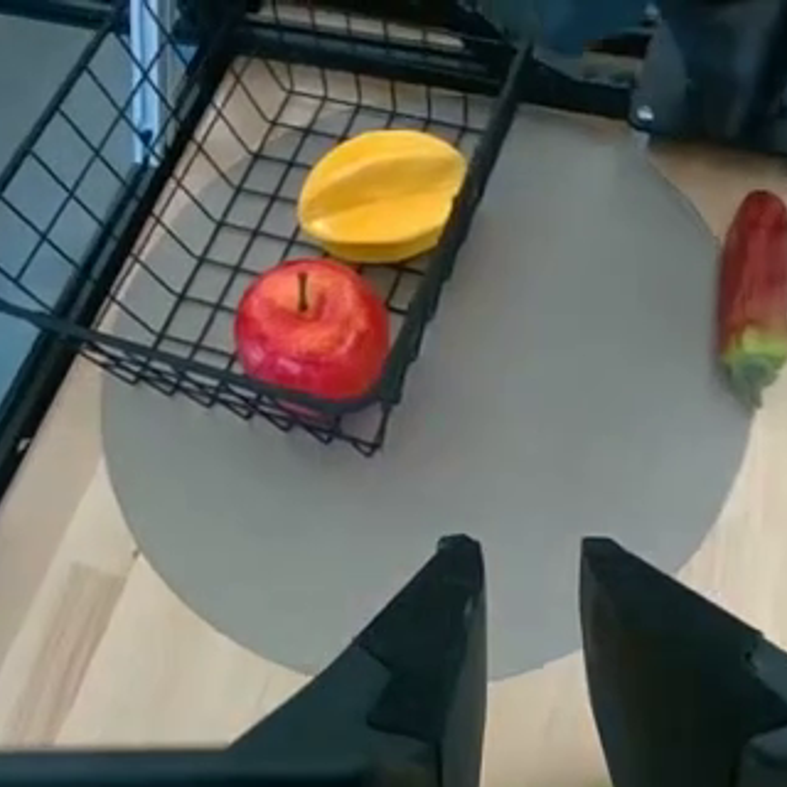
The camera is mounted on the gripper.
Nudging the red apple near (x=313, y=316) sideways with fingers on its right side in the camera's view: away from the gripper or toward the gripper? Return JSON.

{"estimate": "away from the gripper"}

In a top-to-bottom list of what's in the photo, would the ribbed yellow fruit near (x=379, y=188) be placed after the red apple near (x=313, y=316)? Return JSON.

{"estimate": "no"}

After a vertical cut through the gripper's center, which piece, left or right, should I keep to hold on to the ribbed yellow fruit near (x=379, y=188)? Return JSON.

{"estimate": "left"}

